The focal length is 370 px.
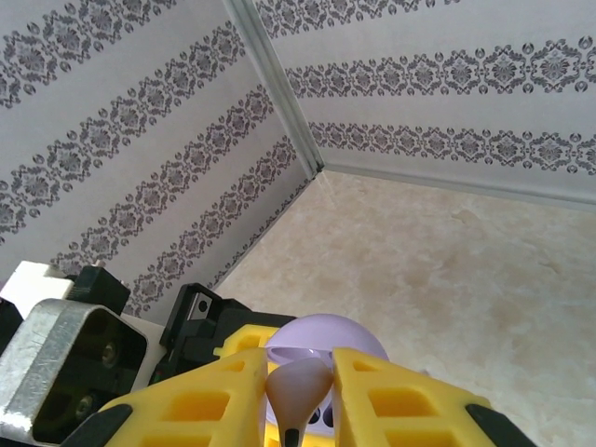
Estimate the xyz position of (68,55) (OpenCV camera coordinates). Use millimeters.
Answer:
(-343, -256, 540)

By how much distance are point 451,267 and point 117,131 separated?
1.919ft

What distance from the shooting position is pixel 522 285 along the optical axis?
494 millimetres

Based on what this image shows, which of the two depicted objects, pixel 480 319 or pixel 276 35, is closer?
pixel 480 319

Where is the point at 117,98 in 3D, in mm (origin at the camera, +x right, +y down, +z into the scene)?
(-298, -213, 600)

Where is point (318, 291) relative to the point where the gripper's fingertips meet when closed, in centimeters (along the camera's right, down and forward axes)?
(3.3, 7.6, 53.8)

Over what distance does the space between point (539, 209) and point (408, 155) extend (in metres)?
0.26

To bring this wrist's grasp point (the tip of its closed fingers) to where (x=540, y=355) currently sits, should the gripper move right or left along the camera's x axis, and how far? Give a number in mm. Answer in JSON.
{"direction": "right", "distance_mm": 285}

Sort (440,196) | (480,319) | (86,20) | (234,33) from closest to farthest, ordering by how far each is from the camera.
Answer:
(480,319)
(86,20)
(440,196)
(234,33)

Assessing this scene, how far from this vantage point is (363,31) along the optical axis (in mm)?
597

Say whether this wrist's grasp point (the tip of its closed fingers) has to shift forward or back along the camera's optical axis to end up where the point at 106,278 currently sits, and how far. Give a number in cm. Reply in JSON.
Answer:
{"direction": "forward", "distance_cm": 4.8}

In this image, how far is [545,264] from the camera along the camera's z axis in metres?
0.50

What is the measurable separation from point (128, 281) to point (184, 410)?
2.245 feet

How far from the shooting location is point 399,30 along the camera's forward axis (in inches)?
21.99

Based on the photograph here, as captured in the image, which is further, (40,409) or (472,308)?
(472,308)

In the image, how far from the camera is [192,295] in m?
0.20

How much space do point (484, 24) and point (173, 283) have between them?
0.69 meters

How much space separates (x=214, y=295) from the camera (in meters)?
0.20

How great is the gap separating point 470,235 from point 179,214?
0.53 meters

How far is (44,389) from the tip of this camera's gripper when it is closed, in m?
0.08

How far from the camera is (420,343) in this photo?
0.49m

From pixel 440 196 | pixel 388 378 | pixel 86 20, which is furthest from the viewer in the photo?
pixel 440 196

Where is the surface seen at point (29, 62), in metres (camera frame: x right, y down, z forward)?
(-0.379, -0.232, 0.511)

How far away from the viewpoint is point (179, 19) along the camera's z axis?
0.64 meters

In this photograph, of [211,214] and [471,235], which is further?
[211,214]

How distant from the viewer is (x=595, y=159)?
0.51m

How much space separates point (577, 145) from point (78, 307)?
2.059 feet
